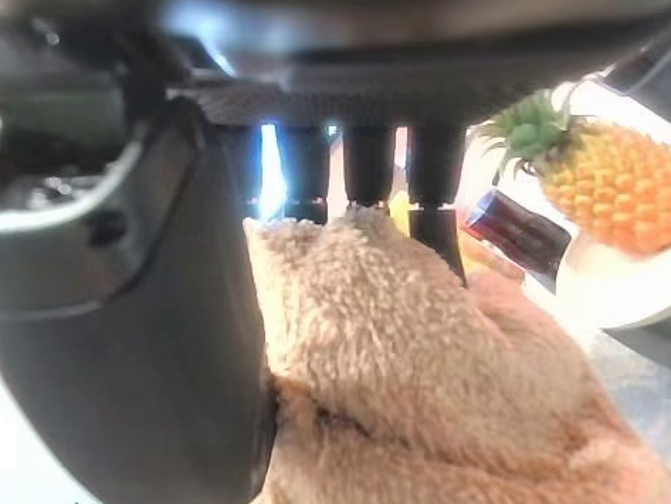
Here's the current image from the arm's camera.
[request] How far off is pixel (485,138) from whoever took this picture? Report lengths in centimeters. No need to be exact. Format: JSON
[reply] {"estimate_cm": 41}
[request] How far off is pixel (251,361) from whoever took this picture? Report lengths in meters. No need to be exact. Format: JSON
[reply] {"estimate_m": 0.07}
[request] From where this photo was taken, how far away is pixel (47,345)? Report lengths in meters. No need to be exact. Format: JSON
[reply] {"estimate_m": 0.05}
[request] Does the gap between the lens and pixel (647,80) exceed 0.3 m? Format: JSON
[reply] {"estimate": true}
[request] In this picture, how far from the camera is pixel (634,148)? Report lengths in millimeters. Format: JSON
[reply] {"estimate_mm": 331}
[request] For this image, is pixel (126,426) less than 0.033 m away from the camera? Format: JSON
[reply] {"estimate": false}
